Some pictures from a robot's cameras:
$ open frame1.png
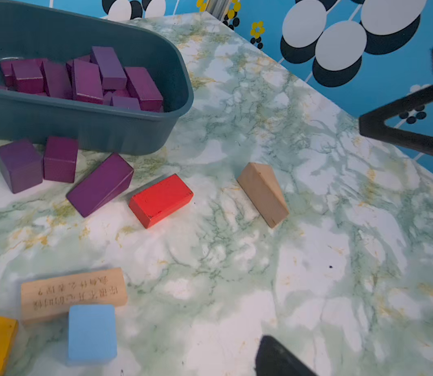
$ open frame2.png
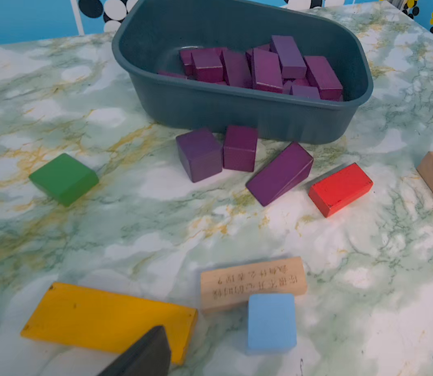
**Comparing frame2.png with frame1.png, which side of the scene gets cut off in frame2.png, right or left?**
right

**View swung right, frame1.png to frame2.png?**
no

